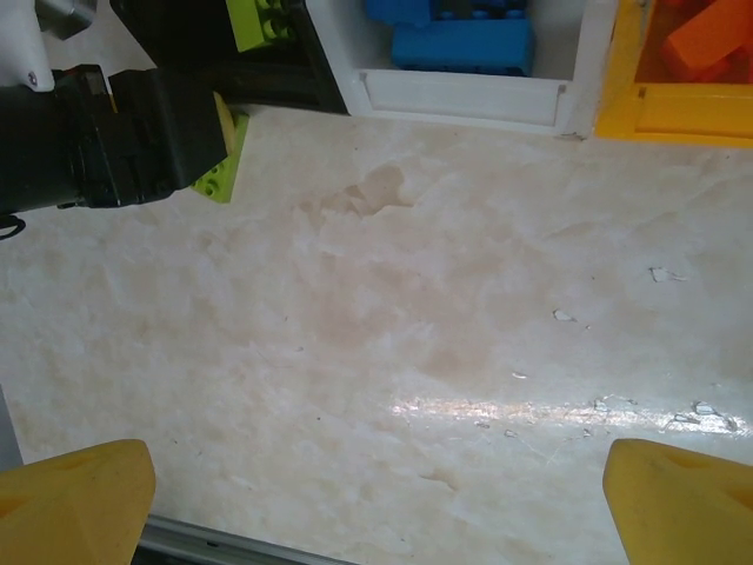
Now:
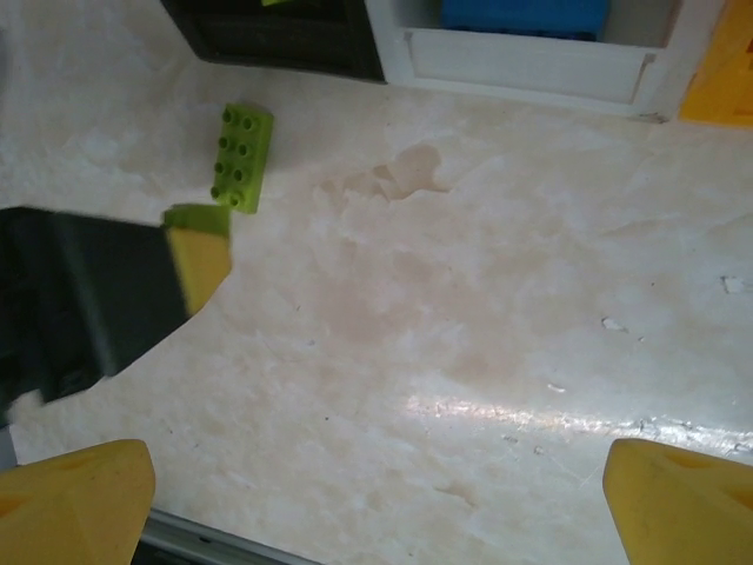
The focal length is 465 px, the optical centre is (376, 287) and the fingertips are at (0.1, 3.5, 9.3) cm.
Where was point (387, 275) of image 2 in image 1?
[364, 283]
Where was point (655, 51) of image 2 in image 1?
[566, 83]
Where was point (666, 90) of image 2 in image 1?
[579, 114]
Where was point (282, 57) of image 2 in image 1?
[258, 96]
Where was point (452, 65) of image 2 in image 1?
[403, 99]
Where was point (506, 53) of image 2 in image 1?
[447, 88]
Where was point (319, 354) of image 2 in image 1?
[308, 359]
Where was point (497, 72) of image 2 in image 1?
[441, 103]
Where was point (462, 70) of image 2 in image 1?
[413, 102]
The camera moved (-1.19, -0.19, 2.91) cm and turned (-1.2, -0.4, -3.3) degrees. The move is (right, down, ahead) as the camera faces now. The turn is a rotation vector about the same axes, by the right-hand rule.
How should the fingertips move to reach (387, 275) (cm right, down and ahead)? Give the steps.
Same point in image 1: (364, 283)
Lens distortion: small
Corrected for the turn = (364, 283) rotated by (1.2, 0.4, 3.3) degrees = (368, 273)
Disparity in x = 368 − 387 = -19 px
Pixels from centre = 368 − 376 = -8 px
Depth = (focal length × move right − pixels from centre × move ahead) ÷ disparity = (465 × (-1.19) − (-8) × 2.91) ÷ (-19) = (-553.35 − (-23.28)) ÷ (-19) = -530.07 ÷ (-19) = 27.9 cm
Right of the camera = (x − centre x) × depth ÷ focal length = (387 − 376) × 27.9 ÷ 465 = 0.7 cm
Down from the camera = (y − centre y) × depth ÷ focal length = (275 − 287) × 27.9 ÷ 465 = -0.7 cm
From the fingertips = (right, down, depth) − fingertips = (0.7, -0.7, 27.9) − (0.1, 3.5, 9.3) = (0.6, -4.2, 18.6) cm
If I closed now, would that point be between the fingertips? no
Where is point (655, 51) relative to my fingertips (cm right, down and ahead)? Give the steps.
Same point in image 1: (566, 83)
Lens distortion: small
Corrected for the turn = (566, 83) rotated by (1.2, 0.4, 3.3) degrees = (583, 82)
Disparity in x = 583 − 655 = -72 px
Pixels from centre = 583 − 376 = 207 px
Depth = (focal length × move right − pixels from centre × move ahead) ÷ disparity = (465 × (-1.19) − 207 × 2.91) ÷ (-72) = (-553.35 − 602.37) ÷ (-72) = -1155.72 ÷ (-72) = 16.1 cm
Right of the camera ≈ 9.8 cm
Down from the camera ≈ -8.3 cm
From the fingertips = (right, down, depth) − fingertips = (9.8, -8.3, 16.1) − (0.1, 3.5, 9.3) = (9.7, -11.8, 6.8) cm
If I closed now, would that point be between the fingertips? no
